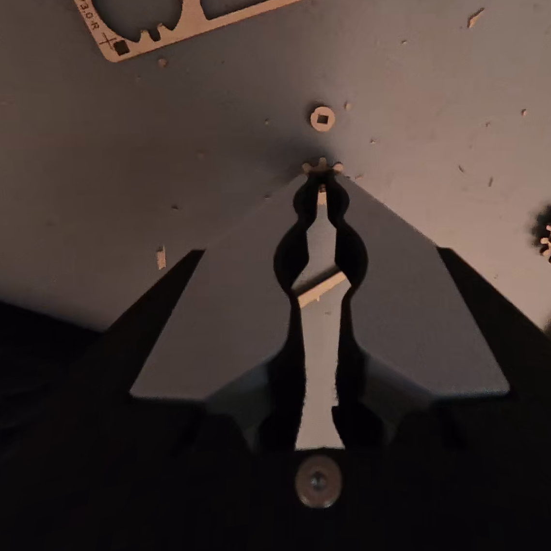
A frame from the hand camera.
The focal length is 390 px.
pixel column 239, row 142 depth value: 6.1 in
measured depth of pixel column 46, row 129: 6.2 in
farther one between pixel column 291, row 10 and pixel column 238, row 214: pixel column 238, row 214
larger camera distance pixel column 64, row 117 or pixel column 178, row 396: pixel column 64, row 117
